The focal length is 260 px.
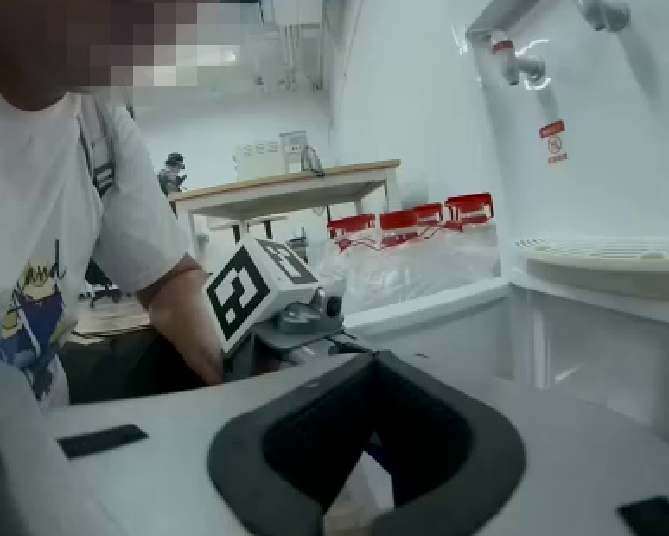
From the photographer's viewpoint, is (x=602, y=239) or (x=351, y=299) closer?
(x=602, y=239)

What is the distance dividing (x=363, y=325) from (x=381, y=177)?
0.839 metres

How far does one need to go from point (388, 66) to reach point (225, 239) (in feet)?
10.377

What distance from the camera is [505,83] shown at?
0.217 metres

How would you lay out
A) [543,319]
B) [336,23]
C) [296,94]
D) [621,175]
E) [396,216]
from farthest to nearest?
1. [296,94]
2. [336,23]
3. [396,216]
4. [543,319]
5. [621,175]

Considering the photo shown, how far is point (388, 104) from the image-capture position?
3.638 feet

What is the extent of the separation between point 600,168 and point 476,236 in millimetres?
233

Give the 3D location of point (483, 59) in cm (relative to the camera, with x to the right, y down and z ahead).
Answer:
(17.4, -25.1, 22.0)

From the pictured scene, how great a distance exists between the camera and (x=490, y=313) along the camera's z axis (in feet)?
1.058

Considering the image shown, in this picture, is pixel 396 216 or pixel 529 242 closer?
pixel 529 242

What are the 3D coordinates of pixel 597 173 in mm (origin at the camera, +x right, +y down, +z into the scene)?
(241, -79, 156)

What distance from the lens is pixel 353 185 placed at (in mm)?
1077

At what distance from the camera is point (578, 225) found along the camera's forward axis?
0.635 ft

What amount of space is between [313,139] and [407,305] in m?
3.134

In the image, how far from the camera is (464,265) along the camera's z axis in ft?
1.185

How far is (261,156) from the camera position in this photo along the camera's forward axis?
1.197 metres

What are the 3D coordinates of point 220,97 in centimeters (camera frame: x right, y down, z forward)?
(-152.3, -205.5, 279.9)

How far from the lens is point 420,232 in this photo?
41.2 centimetres

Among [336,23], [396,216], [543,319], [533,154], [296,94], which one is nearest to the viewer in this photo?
[533,154]

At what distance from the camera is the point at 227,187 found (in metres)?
1.005

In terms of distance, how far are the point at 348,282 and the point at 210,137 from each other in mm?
3383

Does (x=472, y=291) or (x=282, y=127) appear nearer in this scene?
(x=472, y=291)

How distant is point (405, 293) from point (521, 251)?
179 millimetres
